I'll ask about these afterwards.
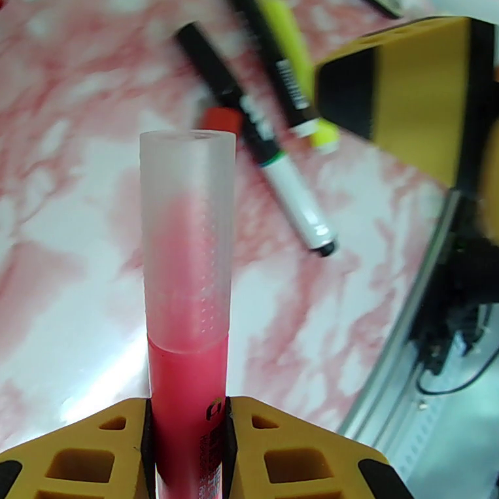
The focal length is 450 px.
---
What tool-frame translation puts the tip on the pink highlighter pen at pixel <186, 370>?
0.5 centimetres to the right, 2.3 centimetres up and 1.0 centimetres back
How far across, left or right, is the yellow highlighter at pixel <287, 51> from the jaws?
7.4 centimetres to the right
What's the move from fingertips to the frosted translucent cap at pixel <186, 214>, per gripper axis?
0.5 centimetres to the right, 5.0 centimetres up and 0.4 centimetres back
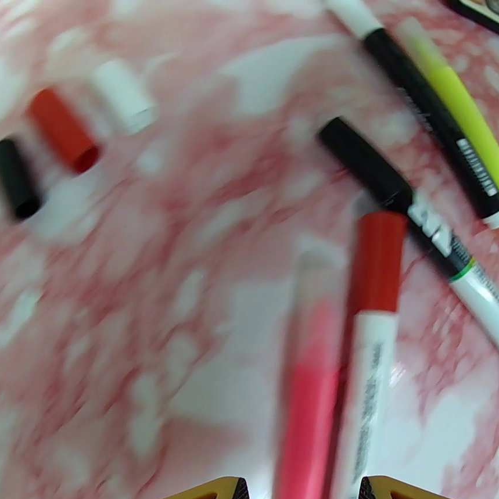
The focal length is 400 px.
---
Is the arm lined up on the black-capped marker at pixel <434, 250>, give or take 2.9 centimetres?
no
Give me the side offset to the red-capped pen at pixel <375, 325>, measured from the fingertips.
3.3 centimetres to the right
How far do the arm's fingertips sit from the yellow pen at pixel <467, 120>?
roughly 17.5 centimetres
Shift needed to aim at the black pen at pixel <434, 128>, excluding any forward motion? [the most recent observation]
7.1 centimetres to the right and 7.9 centimetres up
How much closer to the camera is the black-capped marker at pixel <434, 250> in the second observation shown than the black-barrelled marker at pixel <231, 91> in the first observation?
6.2 centimetres
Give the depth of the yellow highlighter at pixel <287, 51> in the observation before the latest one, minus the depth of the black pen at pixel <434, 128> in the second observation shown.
8.8 centimetres
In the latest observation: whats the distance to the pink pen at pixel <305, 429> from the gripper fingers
roughly 3.8 centimetres
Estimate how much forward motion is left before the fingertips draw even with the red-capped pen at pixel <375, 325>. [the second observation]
roughly 5.6 centimetres
